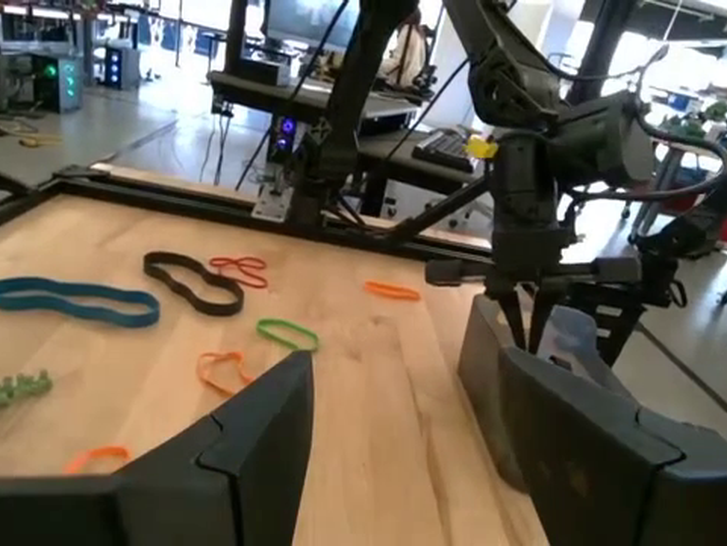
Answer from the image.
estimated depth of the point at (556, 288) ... 42.7 centimetres
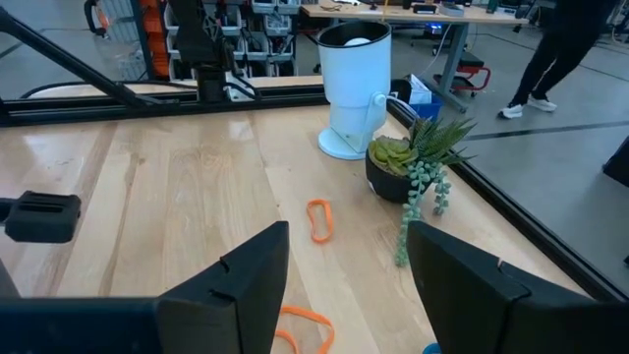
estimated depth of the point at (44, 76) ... 261.6 centimetres
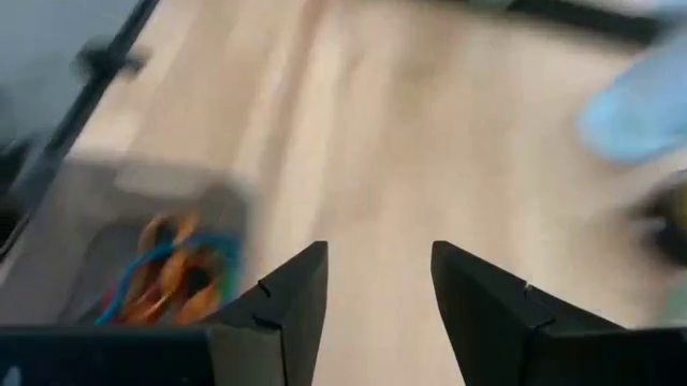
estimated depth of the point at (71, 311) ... 23.8 centimetres
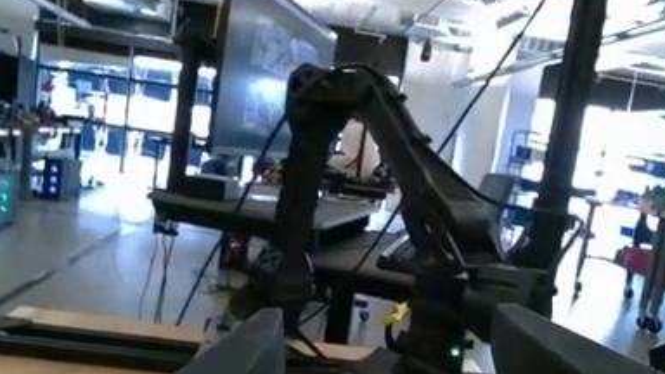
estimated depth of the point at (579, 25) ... 72.6 centimetres
